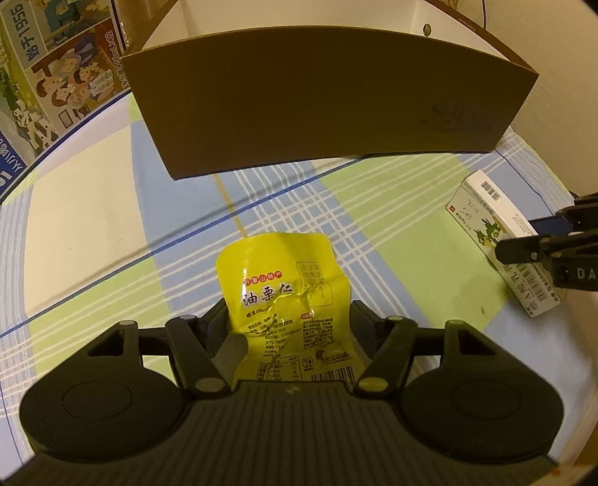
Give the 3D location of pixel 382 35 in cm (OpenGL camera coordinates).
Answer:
(5.4, 12.2, -13.0)

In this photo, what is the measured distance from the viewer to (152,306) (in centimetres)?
16.9

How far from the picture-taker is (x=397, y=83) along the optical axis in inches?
6.54

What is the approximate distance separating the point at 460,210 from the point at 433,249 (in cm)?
4.4

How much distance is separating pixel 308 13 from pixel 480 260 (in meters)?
0.37

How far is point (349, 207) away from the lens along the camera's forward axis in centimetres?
21.1

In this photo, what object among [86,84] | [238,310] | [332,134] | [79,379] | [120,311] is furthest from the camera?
[86,84]

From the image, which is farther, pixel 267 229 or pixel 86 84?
pixel 86 84

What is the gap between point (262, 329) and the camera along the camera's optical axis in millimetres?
133

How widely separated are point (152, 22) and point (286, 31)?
13.3 cm

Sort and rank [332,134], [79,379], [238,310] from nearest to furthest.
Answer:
[79,379], [238,310], [332,134]

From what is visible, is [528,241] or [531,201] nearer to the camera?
[528,241]

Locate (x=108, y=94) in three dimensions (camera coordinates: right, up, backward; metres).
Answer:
(-0.238, 0.184, -0.266)

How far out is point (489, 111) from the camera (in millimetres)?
192

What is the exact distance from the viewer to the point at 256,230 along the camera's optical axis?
19.9 cm

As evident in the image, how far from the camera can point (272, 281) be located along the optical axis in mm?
138

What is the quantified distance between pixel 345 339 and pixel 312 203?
0.11 m

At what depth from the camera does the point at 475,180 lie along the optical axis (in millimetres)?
181

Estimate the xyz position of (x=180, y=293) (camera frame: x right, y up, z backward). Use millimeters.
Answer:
(-75, -38, -175)

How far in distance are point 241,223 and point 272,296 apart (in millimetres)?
80

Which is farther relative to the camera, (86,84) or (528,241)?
(86,84)

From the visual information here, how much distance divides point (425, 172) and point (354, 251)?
11.1cm

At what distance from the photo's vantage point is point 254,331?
0.435ft
